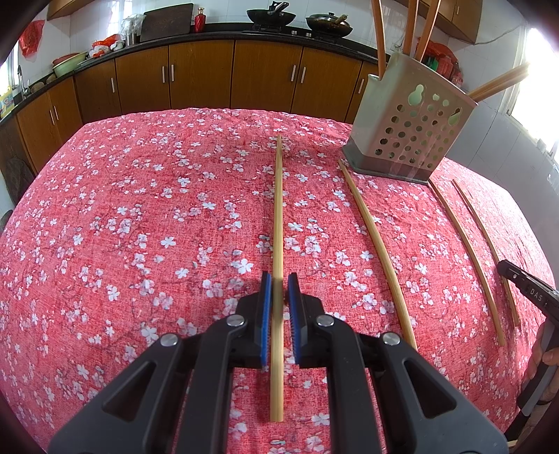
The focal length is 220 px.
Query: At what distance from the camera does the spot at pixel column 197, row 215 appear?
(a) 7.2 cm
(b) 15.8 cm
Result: (b)
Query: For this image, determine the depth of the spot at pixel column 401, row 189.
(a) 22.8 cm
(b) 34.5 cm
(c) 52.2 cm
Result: (a)
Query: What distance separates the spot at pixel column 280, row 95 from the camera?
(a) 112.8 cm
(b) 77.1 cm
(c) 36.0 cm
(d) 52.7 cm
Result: (a)
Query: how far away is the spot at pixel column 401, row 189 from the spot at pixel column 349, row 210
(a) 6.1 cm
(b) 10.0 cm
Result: (b)
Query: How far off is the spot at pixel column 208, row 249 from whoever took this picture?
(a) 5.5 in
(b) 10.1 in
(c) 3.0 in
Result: (a)
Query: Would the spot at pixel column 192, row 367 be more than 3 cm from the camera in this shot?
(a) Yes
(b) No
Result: (a)
